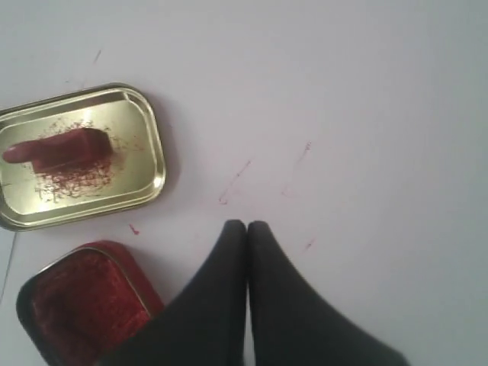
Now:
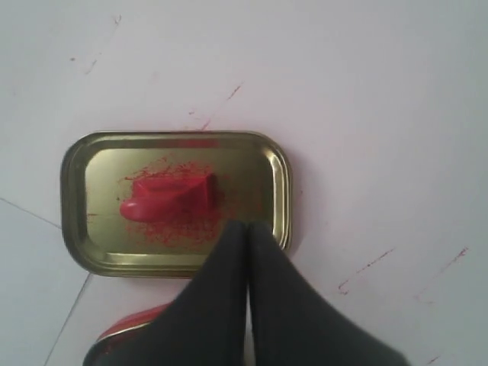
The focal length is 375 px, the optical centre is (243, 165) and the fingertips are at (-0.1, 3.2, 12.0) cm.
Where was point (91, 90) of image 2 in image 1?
out of view
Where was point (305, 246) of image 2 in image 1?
[184, 175]
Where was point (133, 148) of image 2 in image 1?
[27, 121]
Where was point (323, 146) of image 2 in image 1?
[179, 85]
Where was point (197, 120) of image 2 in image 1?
[73, 85]
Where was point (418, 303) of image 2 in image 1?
[284, 196]
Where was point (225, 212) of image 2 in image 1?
[114, 159]
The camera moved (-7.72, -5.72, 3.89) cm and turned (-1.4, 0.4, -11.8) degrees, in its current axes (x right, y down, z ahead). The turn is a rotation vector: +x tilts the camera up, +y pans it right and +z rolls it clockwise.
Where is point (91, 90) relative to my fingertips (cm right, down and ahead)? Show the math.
Same point in image 1: out of view, so can't triangulate
Estimated depth ≈ 23.2 cm
Right of the camera = (x − centre x) × depth ÷ focal length = (91 − 243) × 23.2 ÷ 375 = -9.4 cm
Down from the camera = (y − centre y) × depth ÷ focal length = (90 − 165) × 23.2 ÷ 375 = -4.6 cm
Offset = (right, down, depth) − fingertips = (-9.4, -4.6, 23.2) − (-0.1, 3.2, 12.0) = (-9.3, -7.8, 11.2) cm
Is that point where the fingertips would close? no
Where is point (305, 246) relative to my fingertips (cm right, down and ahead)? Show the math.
Same point in image 1: (184, 175)
Lens distortion: small
With the camera's turn undone = (184, 175) rotated by (1.4, -0.4, 11.8) degrees = (181, 153)
Disparity in x = 181 − 305 = -124 px
Pixels from centre = 181 − 243 = -62 px
Depth = (focal length × move right − pixels from centre × move ahead) ÷ disparity = (375 × (-7.72) − (-62) × 3.89) ÷ (-124) = (-2895 − (-241.18)) ÷ (-124) = -2653.82 ÷ (-124) = 21.4 cm
Right of the camera = (x − centre x) × depth ÷ focal length = (305 − 243) × 21.4 ÷ 375 = 3.5 cm
Down from the camera = (y − centre y) × depth ÷ focal length = (246 − 165) × 21.4 ÷ 375 = 4.6 cm
Offset = (right, down, depth) − fingertips = (3.5, 4.6, 21.4) − (-0.1, 3.2, 12.0) = (3.6, 1.4, 9.4) cm
Is that point where the fingertips would close? no
